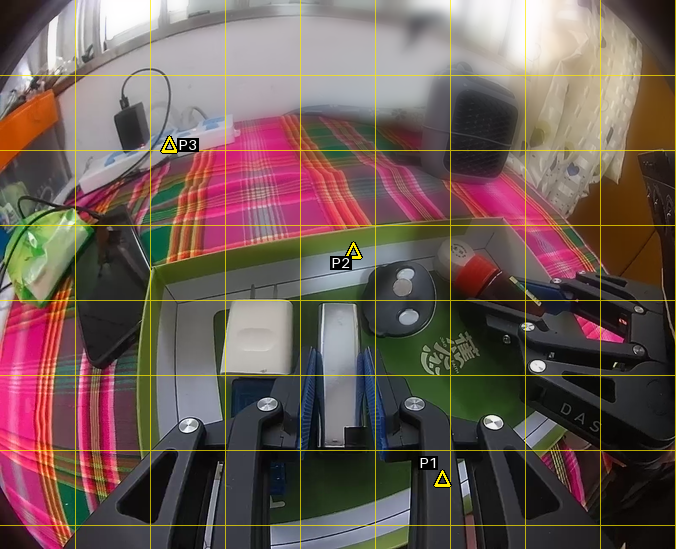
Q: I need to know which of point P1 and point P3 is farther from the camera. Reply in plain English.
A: Point P3 is further away.
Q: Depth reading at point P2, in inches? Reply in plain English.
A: 5.9 inches.
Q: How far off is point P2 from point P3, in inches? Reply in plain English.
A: About 11.9 inches.
